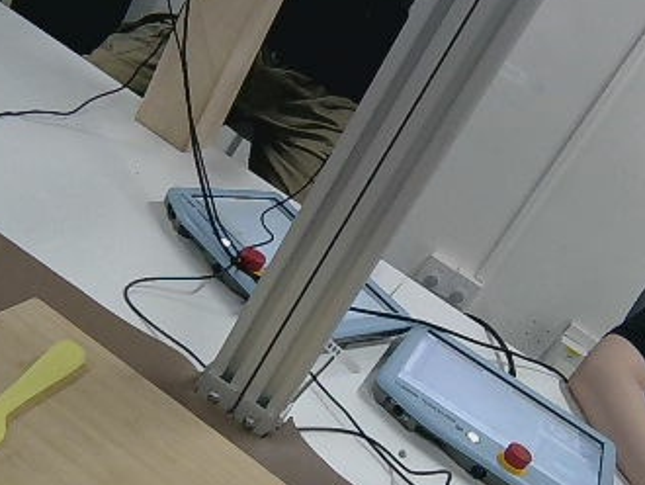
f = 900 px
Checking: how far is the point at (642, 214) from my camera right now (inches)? Looks like 94.8 in.
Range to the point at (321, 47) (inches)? Estimated at 64.9 in.
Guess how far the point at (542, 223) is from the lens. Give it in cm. Maybe 249.4 cm.
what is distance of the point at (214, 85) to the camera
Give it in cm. About 130.1 cm from the camera.
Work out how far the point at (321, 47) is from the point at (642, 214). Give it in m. 1.171 m or so.
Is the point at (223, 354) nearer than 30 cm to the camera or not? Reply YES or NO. NO.
